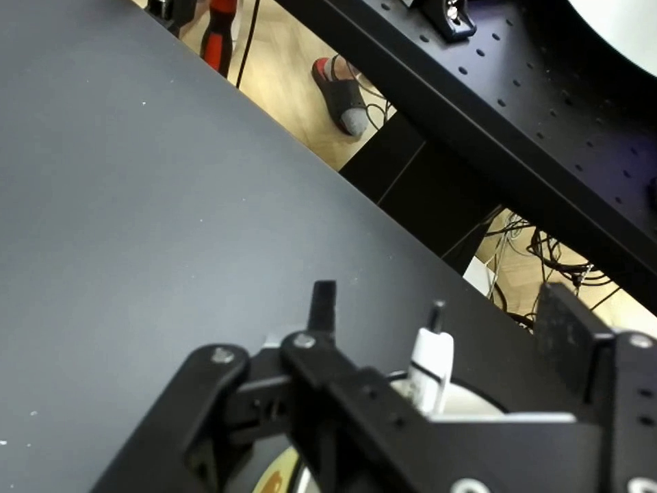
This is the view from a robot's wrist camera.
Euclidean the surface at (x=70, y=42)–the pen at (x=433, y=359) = 10.7 inches
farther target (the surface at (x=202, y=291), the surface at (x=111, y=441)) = the surface at (x=202, y=291)
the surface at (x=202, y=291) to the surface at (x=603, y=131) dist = 10.8 inches
